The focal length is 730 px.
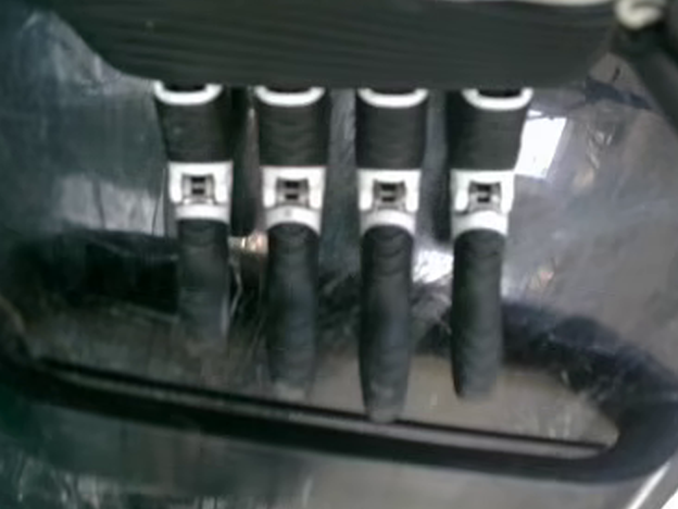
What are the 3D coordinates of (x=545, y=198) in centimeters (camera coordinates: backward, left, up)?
(-17.0, -4.9, 1.3)

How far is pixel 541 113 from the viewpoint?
15.8 cm

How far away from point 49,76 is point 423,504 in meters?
0.135

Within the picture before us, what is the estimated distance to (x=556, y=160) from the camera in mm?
164

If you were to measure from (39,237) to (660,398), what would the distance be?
18.1cm

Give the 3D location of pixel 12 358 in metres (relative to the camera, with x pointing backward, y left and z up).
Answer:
(-0.169, 0.081, -0.026)

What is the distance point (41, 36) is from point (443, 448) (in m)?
0.133

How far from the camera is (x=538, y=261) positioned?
18.0cm

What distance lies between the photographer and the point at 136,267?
181 millimetres

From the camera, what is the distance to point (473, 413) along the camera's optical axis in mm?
213

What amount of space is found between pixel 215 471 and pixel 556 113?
11.4 centimetres

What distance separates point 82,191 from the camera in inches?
6.66

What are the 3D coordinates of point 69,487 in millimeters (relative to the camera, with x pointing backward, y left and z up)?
(-237, 94, -82)

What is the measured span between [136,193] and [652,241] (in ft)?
0.421

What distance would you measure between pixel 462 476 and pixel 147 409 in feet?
0.247

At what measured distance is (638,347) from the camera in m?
0.194

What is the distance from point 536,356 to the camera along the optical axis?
0.645 feet

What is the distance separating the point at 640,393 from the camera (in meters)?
0.203
